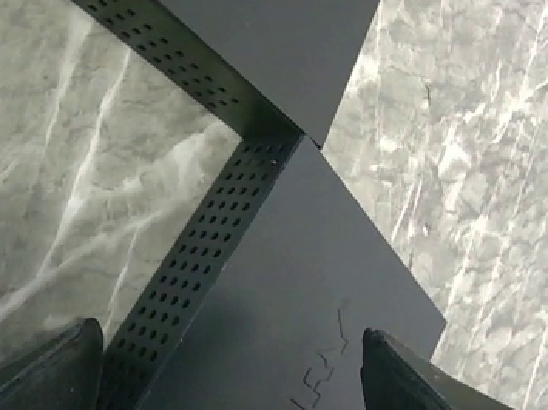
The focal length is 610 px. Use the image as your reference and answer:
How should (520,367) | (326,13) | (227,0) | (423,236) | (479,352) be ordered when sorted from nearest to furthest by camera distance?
1. (227,0)
2. (326,13)
3. (423,236)
4. (479,352)
5. (520,367)

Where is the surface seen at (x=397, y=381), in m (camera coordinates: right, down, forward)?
(0.023, 0.033, 0.112)

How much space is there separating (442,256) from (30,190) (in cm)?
17.8

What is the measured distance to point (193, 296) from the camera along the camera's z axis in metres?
0.15

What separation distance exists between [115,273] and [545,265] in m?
0.26

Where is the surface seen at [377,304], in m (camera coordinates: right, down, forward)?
(0.032, 0.031, 0.190)

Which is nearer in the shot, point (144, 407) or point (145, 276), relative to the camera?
point (144, 407)

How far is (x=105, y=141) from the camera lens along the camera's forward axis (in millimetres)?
152

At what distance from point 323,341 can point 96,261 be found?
0.223 feet

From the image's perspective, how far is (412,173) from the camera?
243 millimetres

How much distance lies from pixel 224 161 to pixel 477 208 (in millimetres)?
148

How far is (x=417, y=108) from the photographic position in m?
0.24

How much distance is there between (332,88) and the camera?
0.17 meters

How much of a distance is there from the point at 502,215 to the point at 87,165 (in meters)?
0.21

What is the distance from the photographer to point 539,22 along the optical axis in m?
0.31

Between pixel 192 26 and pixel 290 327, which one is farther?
pixel 290 327

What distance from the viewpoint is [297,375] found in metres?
0.17

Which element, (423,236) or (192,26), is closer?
(192,26)

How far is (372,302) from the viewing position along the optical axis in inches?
7.39

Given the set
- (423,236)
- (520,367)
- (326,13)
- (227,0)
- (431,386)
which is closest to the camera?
(431,386)

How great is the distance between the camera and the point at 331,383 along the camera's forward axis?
17.5 centimetres

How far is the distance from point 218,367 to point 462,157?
166 millimetres

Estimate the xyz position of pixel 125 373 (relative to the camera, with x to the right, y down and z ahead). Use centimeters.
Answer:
(-3.6, 4.1, 14.1)
